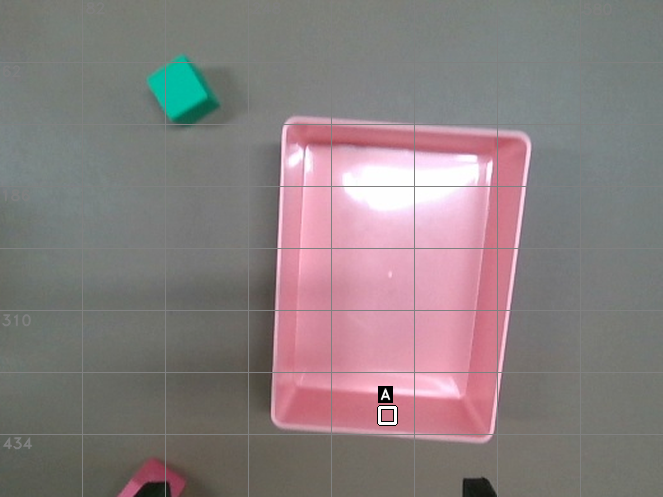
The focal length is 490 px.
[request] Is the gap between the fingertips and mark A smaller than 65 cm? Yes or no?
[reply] yes
